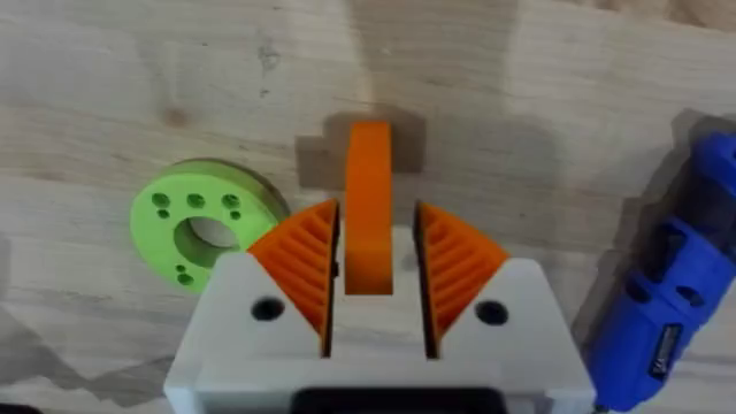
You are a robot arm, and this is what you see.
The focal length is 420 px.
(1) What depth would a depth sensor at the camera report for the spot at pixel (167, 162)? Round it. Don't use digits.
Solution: twenty-four centimetres
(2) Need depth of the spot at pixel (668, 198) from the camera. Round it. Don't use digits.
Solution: twenty-five centimetres
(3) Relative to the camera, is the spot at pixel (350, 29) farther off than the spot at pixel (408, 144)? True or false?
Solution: false
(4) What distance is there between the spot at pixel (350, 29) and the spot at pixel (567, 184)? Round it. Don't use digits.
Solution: fifteen centimetres
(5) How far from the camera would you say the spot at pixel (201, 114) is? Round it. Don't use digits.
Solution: twenty-two centimetres
